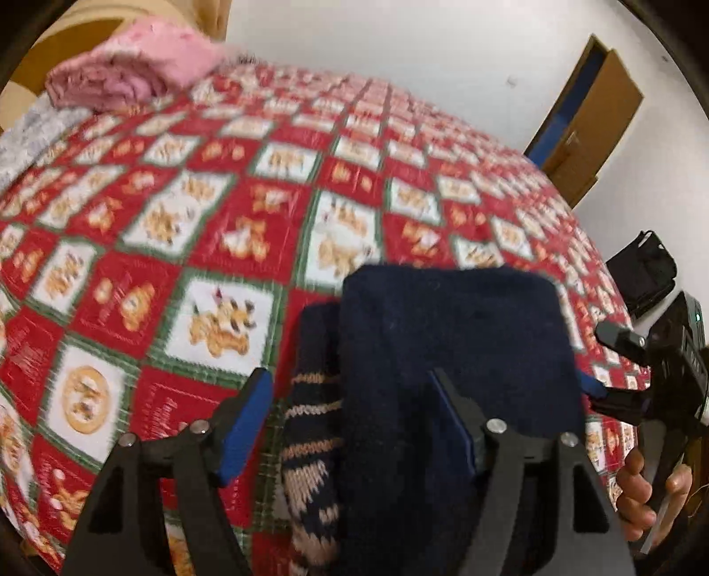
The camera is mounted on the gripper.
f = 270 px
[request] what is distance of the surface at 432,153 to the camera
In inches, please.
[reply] about 20.8 in
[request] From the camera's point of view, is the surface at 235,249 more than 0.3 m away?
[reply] no
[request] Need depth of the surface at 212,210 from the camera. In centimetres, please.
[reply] about 25.0 cm
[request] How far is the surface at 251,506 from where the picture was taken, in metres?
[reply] about 0.124 m
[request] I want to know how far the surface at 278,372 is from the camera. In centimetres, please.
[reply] about 18.0 cm
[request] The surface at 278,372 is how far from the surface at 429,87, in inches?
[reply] about 83.6 in
